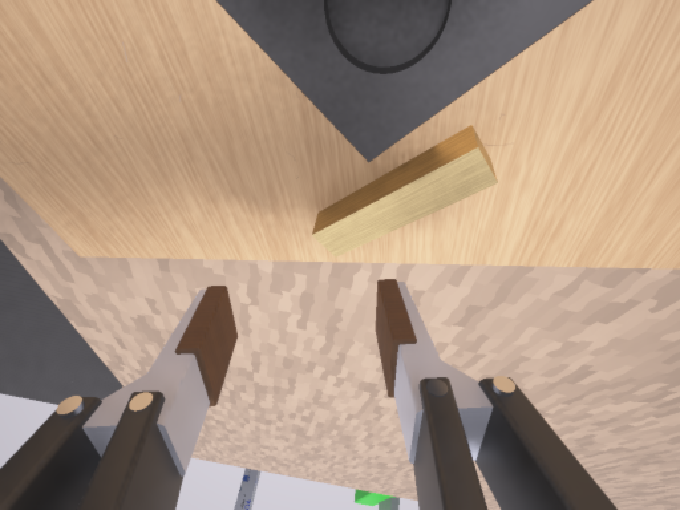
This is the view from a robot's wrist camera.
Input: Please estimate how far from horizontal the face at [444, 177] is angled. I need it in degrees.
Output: 0
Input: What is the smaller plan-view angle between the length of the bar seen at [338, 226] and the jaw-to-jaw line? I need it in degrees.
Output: 39
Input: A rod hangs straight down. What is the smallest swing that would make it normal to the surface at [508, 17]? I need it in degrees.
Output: 0
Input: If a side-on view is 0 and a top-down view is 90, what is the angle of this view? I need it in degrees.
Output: 42
